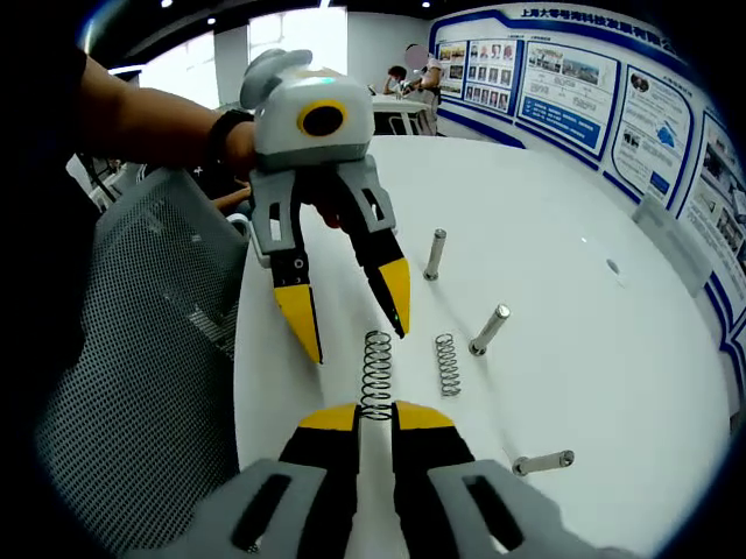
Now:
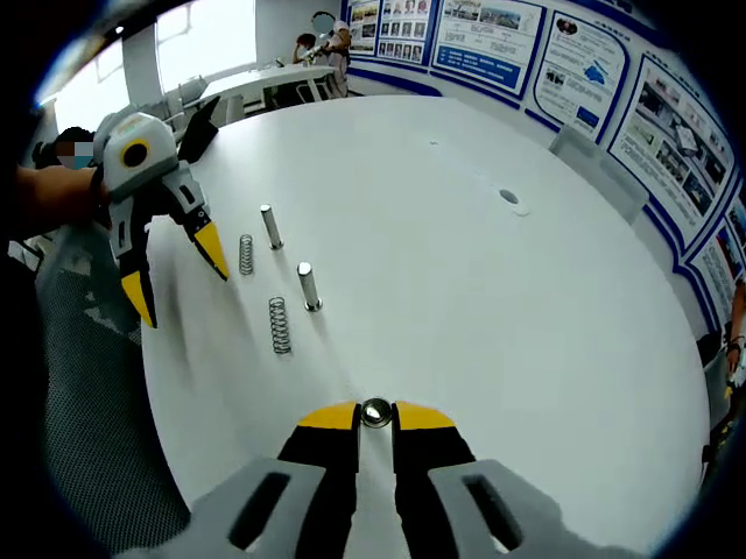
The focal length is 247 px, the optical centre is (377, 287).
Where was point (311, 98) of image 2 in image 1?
[403, 131]
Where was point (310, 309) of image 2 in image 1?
[474, 352]
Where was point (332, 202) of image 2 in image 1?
[479, 243]
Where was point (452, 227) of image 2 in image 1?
[580, 291]
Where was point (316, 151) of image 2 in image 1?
[447, 187]
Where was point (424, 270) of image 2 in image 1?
[565, 329]
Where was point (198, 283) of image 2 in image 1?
[332, 295]
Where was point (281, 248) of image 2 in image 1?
[435, 280]
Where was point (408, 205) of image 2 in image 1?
[544, 262]
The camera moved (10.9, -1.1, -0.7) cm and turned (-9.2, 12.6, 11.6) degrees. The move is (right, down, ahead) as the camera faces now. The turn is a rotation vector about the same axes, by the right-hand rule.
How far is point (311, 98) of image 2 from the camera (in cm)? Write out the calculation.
Match in image 1: (403, 131)
Lens distortion: too large to triangulate
Depth ≈ 168.1 cm
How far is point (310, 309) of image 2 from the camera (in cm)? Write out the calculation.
Match in image 1: (474, 352)
Lens distortion: too large to triangulate
Depth ≈ 22.7 cm
